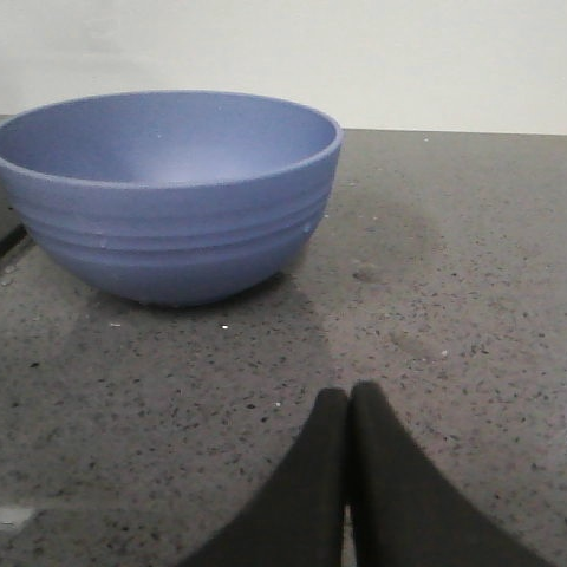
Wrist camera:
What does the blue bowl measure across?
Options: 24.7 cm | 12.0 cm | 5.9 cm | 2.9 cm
12.0 cm
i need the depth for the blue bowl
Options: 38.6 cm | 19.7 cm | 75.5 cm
19.7 cm
